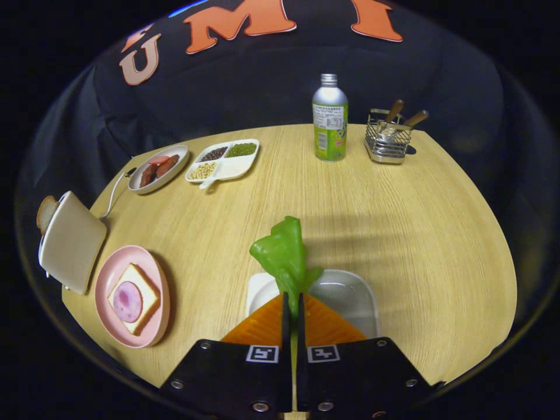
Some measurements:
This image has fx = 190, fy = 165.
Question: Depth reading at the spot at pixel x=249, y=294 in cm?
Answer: 20.6

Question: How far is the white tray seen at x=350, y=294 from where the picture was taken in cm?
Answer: 18.0

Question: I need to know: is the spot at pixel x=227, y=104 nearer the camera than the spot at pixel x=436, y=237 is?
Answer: no

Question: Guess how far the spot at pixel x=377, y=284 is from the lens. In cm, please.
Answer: 18.9

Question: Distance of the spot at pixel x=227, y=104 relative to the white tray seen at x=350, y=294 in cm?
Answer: 71.4

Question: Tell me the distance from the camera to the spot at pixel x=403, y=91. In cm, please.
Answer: 38.7

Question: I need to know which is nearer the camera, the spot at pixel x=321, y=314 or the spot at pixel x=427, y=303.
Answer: spot at pixel x=321, y=314

